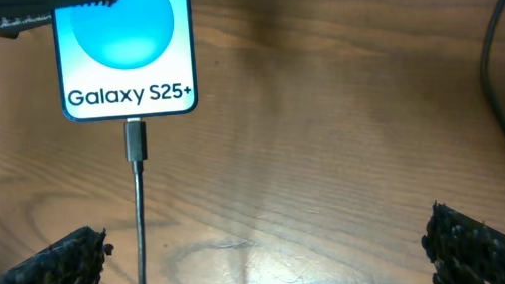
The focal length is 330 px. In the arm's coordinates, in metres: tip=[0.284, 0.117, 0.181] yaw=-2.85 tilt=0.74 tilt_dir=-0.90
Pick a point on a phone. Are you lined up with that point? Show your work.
Phone: pixel (124, 42)
Where the gripper would land if lowered straight down: (328, 224)
Offset right in the picture ~ -0.087 m
Offset up in the picture ~ 0.100 m
Picture right, in the arm's axes = (cos(yaw), sin(yaw)) = (cos(-2.85), sin(-2.85)) = (-0.958, -0.287)
Picture up, in the arm's axes = (-sin(yaw), cos(yaw)) = (0.287, -0.958)
Move = offset right * picture right + offset up * picture up = -0.087 * (-0.958, -0.287) + 0.100 * (0.287, -0.958) = (0.112, -0.071) m
Target = tip + move = (0.284, 0.117) + (0.112, -0.071) = (0.396, 0.046) m
Distance to move = sqrt(0.112**2 + (-0.071)**2) = 0.133 m
Lined up (within 0.02 m)? 0.133 >= 0.02, so no
